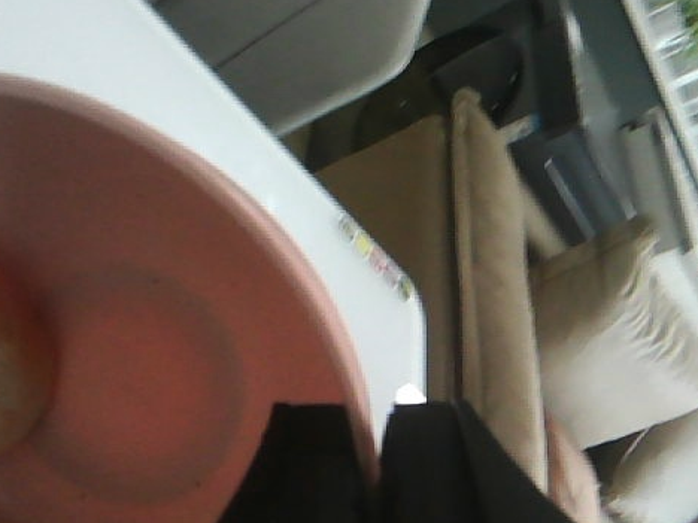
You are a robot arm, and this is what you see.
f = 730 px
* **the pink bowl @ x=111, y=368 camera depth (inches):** 6.9
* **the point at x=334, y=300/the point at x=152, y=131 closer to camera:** point at x=152, y=131
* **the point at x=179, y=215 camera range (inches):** 5.8
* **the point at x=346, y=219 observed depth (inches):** 29.7
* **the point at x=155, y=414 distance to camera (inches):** 6.8
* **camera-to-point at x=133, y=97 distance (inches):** 21.0
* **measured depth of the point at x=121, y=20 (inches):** 21.7
